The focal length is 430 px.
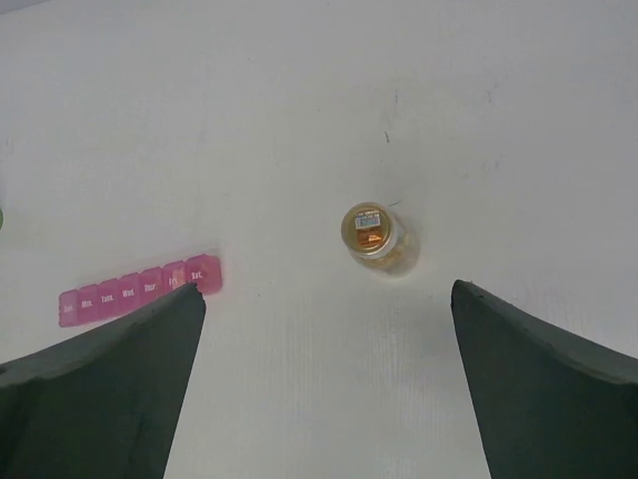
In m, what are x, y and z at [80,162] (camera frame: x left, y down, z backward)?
(0.305, -0.098, -0.559)

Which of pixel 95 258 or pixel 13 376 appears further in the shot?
pixel 95 258

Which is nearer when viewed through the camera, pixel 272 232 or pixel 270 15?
pixel 272 232

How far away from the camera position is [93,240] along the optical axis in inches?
20.59

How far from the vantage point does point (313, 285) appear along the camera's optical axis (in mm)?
416

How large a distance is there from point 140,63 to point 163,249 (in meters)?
0.255

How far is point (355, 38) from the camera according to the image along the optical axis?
0.460 meters

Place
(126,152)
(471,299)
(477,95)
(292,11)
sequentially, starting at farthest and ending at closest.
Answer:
(126,152) → (292,11) → (477,95) → (471,299)

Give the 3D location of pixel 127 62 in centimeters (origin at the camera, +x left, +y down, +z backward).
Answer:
(25.1, -23.1, -57.0)

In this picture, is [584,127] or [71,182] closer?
[584,127]

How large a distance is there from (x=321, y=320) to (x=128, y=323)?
1.019ft

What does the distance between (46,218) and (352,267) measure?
0.413 meters

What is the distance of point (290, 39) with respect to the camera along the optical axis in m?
0.488

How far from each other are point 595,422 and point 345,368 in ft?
1.091

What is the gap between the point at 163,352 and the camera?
0.373 feet

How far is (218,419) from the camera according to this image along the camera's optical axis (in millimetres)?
421

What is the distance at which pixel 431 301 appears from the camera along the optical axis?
375 mm

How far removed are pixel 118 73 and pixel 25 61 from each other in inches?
7.47

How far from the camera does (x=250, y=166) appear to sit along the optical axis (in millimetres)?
469

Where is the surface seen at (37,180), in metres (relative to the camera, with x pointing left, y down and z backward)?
(0.374, -0.078, -0.581)

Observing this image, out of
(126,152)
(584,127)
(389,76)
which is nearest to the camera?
(584,127)

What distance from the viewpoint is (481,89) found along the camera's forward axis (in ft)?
1.317

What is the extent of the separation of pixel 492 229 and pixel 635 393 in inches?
13.02
